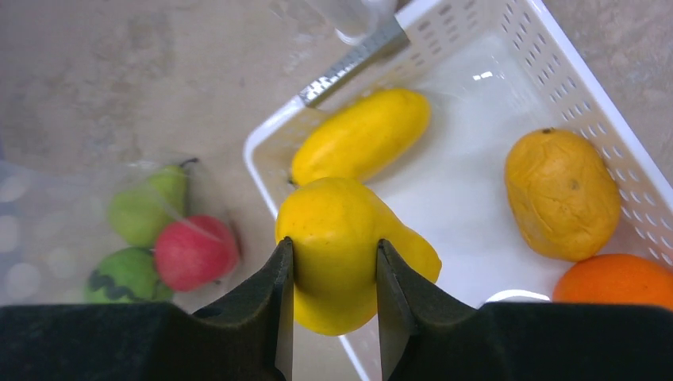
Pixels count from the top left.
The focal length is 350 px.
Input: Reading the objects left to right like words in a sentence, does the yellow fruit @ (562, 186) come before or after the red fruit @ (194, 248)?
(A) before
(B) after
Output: B
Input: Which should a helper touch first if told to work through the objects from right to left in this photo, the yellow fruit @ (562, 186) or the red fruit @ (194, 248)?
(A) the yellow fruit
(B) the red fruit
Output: A
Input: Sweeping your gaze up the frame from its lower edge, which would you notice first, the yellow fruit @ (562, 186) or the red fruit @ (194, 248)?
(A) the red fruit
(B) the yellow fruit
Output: A
